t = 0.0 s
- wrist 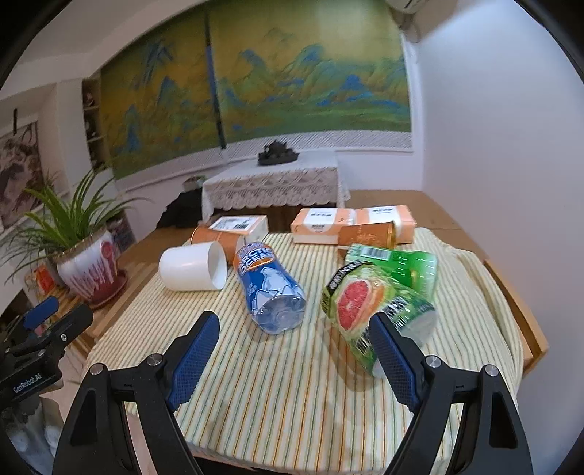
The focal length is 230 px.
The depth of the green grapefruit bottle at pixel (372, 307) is 6.9 inches.
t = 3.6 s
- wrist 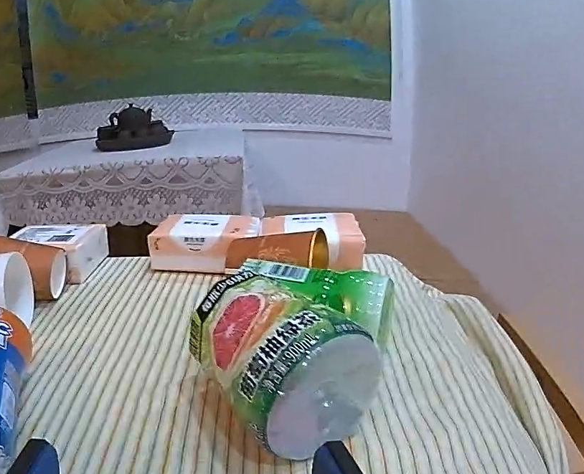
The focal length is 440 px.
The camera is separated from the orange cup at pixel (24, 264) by 14.0 inches.
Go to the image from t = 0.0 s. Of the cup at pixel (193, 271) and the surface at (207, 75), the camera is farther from the surface at (207, 75).
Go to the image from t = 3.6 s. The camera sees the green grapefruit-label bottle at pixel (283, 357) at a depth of 8.2 inches.
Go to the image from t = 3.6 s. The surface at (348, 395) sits 9.4 inches from the camera.
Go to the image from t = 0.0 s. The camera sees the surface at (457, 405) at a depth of 5.4 inches.
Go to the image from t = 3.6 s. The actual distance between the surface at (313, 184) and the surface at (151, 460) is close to 68.0 inches.
